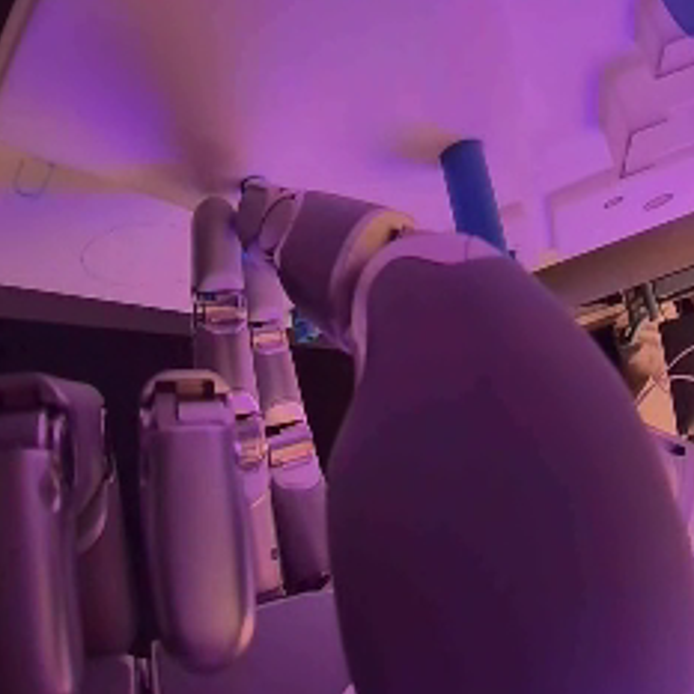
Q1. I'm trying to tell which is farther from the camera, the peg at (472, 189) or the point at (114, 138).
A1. the peg at (472, 189)

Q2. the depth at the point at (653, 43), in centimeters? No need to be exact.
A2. around 9 centimeters

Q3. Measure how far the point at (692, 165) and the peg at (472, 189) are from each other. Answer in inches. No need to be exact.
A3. around 7 inches

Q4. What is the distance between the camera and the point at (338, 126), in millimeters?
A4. around 126 millimeters

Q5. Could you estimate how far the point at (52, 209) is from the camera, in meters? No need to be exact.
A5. around 0.12 meters

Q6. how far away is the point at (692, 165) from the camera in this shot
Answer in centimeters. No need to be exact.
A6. around 18 centimeters

